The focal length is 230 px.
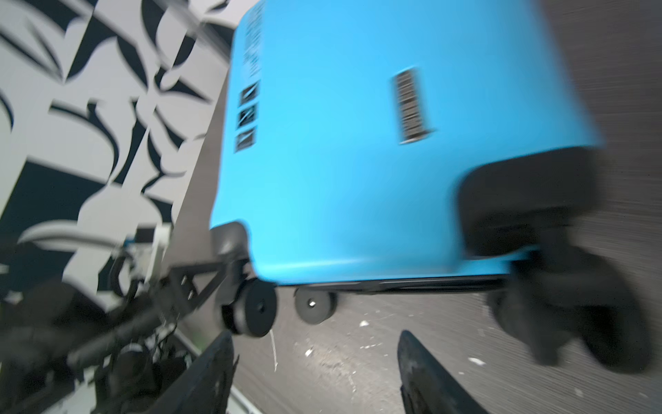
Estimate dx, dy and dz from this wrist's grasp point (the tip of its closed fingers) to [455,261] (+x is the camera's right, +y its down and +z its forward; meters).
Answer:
(0.080, -0.022, 0.039)

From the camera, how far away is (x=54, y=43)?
0.476 metres

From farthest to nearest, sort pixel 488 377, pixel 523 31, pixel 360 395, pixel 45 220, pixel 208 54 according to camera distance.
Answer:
pixel 208 54, pixel 45 220, pixel 360 395, pixel 488 377, pixel 523 31

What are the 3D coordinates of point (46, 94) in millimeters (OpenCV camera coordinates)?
(-563, -221, 479)

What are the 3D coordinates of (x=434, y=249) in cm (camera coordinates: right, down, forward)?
(6.7, 2.3, 13.3)

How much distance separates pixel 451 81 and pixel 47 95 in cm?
74.2

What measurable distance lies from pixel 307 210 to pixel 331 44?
14.5 cm

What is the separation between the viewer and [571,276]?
0.113 m

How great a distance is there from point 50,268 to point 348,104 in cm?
75.9

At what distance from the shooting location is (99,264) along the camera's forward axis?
1.986 ft

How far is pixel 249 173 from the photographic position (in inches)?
8.76

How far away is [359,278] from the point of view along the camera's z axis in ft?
0.540

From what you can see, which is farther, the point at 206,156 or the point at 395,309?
the point at 206,156

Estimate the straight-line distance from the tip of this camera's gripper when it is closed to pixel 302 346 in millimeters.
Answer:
338

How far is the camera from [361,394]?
0.323 m

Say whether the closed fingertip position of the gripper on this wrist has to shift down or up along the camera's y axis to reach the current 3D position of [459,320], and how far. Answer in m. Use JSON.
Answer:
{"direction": "down", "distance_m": 0.079}

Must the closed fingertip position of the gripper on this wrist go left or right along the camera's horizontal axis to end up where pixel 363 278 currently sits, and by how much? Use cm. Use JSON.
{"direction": "right", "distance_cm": 3.2}

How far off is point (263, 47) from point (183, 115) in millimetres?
553

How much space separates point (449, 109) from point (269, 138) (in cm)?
14.8

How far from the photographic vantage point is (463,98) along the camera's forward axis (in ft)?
0.473

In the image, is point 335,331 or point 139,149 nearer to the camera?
point 335,331

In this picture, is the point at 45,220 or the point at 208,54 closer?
the point at 45,220

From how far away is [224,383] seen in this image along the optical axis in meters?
0.083

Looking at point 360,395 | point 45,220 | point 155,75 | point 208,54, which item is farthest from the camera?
point 208,54

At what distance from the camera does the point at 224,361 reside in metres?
0.082

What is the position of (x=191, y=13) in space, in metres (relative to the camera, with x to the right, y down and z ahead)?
(-0.342, -0.491, 0.627)

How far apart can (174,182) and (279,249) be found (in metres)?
0.663
